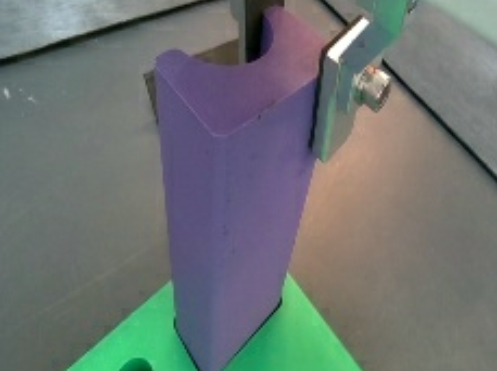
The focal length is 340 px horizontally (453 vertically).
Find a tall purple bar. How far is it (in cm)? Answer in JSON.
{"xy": [237, 161], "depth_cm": 10.4}
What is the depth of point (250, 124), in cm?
10.0
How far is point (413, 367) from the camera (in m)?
0.258
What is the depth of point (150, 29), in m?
0.453
